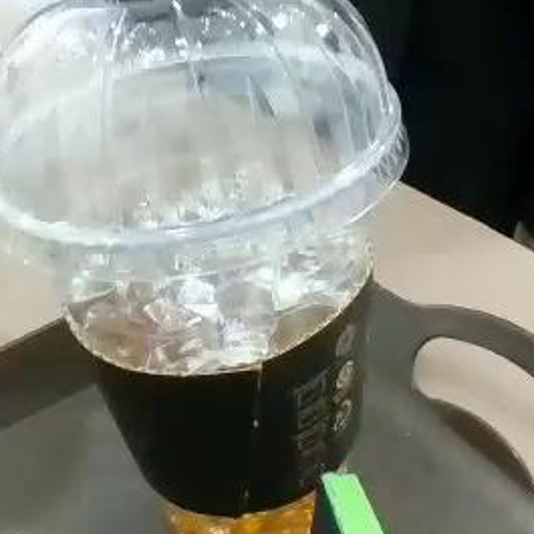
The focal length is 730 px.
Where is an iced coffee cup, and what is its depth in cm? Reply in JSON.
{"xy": [196, 134], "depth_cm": 12.4}
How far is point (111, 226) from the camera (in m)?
0.128
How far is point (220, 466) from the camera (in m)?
0.171
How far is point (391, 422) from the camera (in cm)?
26.8
